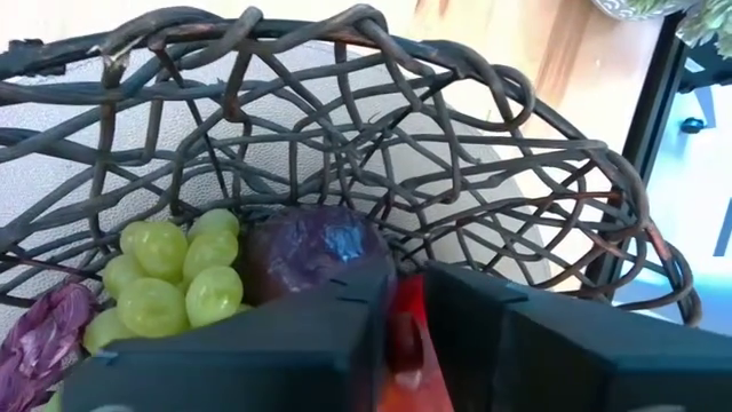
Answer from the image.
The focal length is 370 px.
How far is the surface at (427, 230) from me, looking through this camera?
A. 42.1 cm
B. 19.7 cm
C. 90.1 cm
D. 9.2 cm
B.
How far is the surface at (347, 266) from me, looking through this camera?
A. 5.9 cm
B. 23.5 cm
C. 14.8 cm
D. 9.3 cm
C.
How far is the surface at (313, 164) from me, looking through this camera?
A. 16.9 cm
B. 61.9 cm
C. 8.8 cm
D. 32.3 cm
A.
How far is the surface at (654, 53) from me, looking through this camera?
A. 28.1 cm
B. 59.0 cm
A.
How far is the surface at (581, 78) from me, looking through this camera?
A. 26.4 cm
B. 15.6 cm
A.
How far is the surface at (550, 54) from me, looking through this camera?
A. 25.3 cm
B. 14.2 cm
A.
